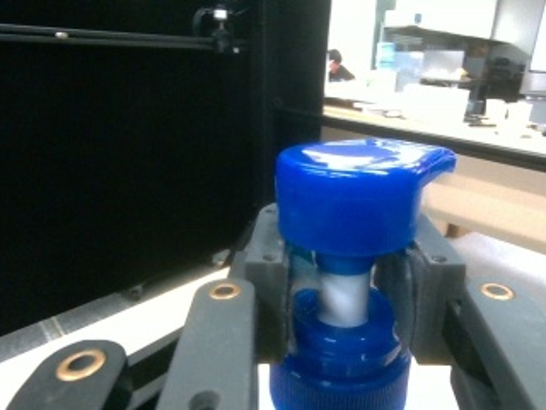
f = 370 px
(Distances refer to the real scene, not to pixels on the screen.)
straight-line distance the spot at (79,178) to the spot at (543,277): 82 inches
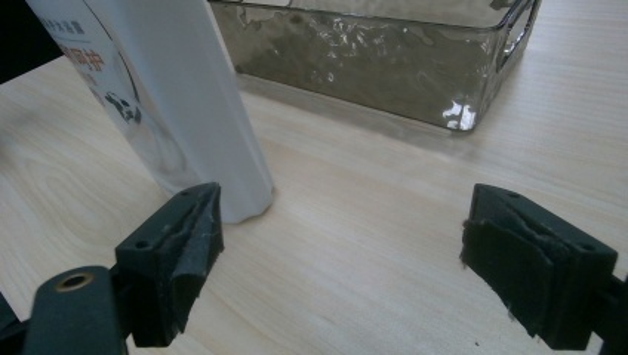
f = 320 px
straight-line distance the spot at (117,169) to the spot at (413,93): 10 inches
